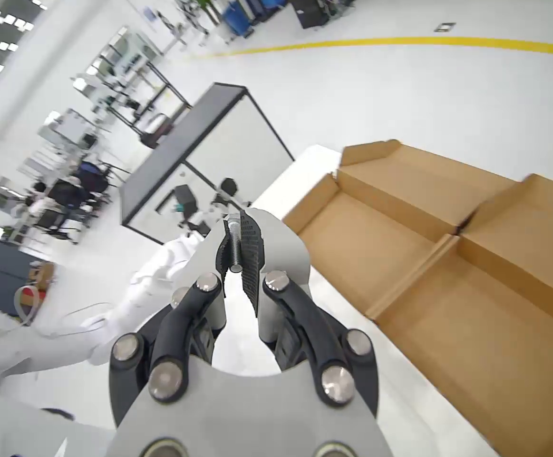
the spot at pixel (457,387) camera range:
357 mm
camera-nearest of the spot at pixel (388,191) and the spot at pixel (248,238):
the spot at pixel (248,238)
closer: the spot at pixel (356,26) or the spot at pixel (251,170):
the spot at pixel (251,170)
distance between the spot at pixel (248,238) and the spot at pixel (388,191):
487 mm
